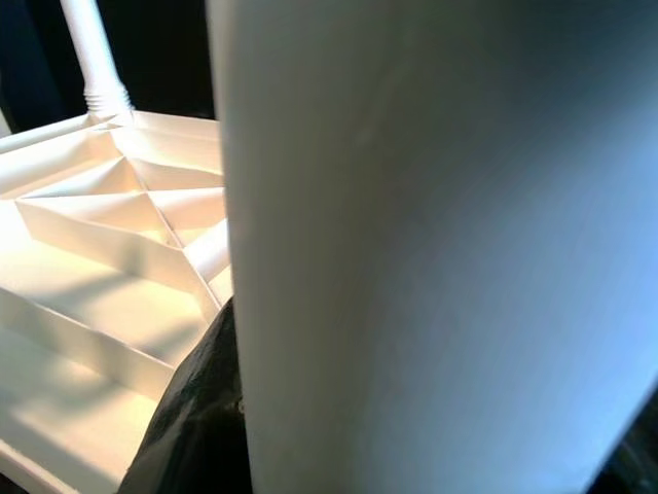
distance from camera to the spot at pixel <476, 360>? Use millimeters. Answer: About 55 mm
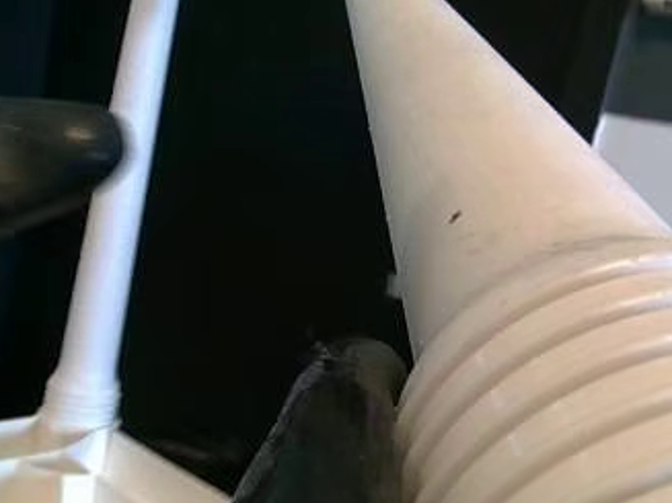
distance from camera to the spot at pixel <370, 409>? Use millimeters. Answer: About 72 mm
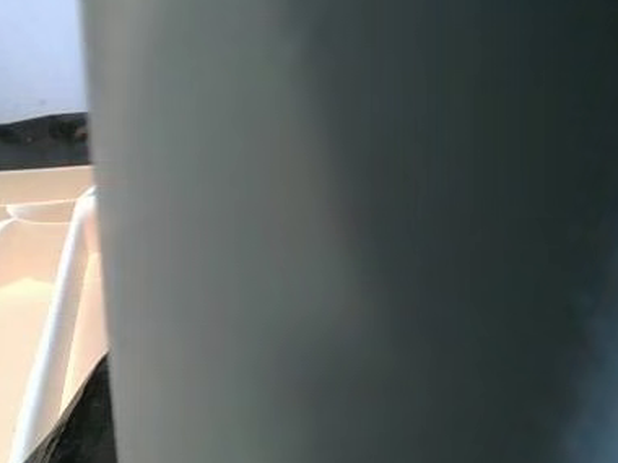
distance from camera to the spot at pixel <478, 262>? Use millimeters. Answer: About 51 mm
